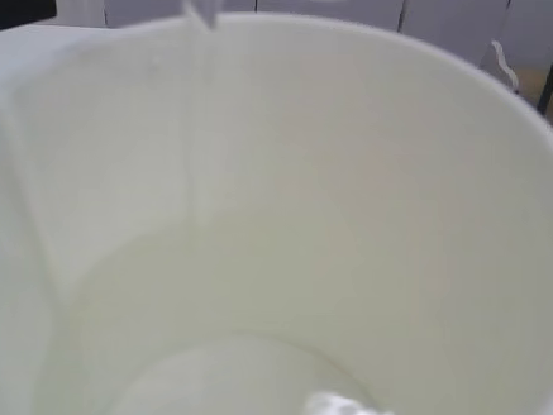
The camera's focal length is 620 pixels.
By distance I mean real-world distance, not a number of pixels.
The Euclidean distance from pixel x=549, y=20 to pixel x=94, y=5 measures 1.0 metres.
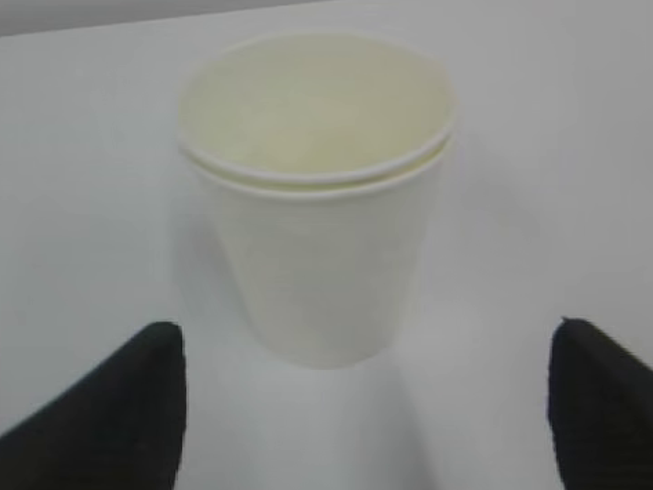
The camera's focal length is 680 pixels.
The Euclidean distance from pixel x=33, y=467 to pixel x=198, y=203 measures 0.2 metres.
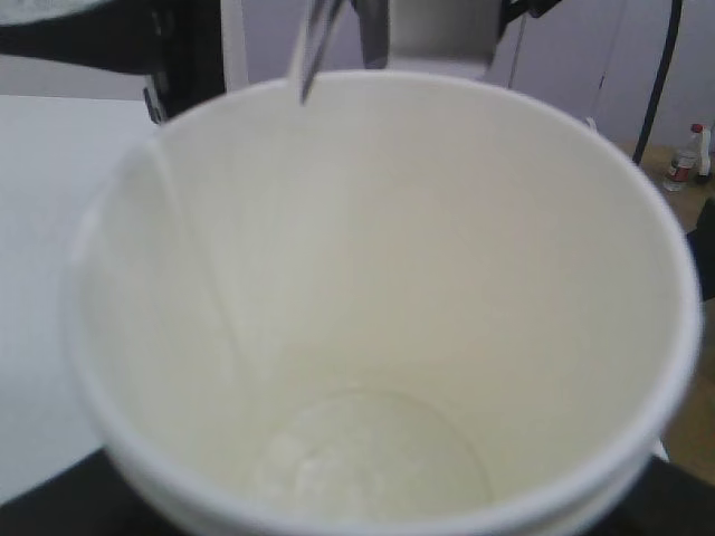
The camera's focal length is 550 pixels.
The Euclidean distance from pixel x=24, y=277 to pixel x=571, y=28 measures 1.3 metres.
